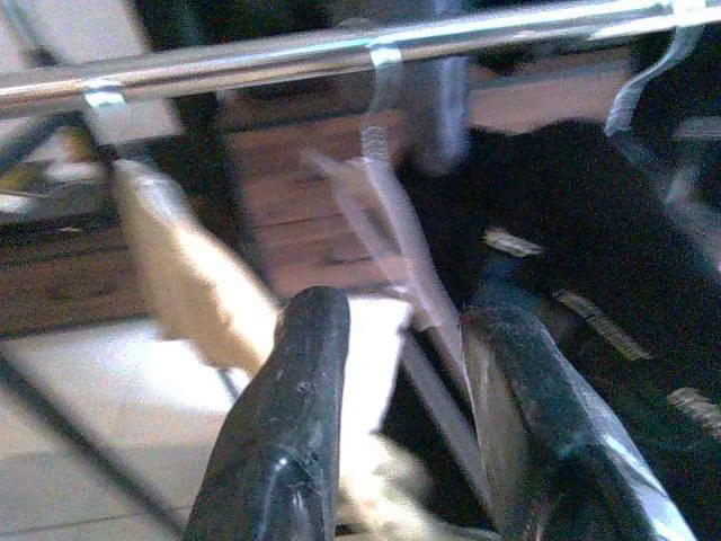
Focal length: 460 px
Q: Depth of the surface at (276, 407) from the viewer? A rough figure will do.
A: ~6 centimeters
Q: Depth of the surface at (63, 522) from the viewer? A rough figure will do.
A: ~84 centimeters
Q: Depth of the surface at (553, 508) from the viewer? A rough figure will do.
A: ~6 centimeters
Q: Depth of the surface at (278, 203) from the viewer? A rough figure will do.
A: ~92 centimeters
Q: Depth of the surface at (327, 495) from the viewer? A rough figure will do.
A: ~6 centimeters
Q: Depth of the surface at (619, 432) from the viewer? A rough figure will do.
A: ~6 centimeters
